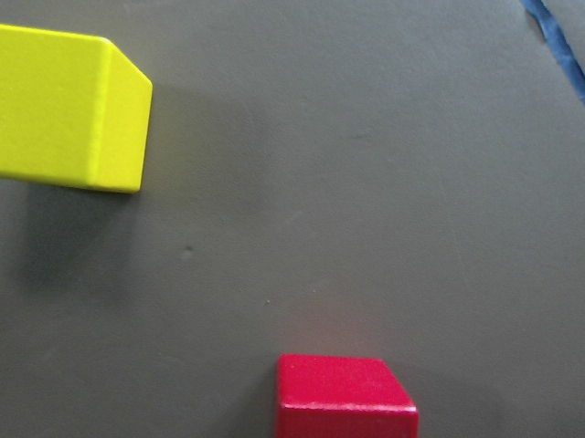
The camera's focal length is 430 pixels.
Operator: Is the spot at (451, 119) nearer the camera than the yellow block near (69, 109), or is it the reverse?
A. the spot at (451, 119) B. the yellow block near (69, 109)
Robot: B.
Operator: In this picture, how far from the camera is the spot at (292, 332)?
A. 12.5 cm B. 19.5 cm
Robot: B.
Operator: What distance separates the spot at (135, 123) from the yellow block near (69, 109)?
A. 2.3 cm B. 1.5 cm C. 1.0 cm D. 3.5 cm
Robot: D.
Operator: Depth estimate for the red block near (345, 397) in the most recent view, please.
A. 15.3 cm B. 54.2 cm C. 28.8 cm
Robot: A.
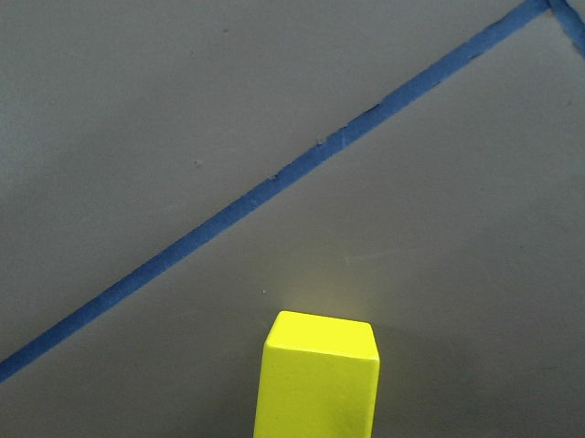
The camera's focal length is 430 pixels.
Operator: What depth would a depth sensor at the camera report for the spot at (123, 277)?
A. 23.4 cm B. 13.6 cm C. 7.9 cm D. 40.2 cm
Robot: A.
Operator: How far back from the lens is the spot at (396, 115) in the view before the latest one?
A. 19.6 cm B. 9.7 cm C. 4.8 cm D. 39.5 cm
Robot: A.
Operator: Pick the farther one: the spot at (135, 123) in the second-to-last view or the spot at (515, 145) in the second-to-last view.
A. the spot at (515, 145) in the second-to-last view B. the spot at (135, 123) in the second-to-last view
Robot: A.
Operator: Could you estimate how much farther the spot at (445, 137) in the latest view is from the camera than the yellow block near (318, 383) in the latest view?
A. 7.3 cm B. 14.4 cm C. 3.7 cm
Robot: C.
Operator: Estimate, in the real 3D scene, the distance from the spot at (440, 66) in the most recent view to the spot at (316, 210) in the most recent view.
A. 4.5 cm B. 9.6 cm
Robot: B.
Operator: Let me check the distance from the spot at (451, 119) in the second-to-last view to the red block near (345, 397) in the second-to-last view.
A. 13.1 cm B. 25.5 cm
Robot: A.
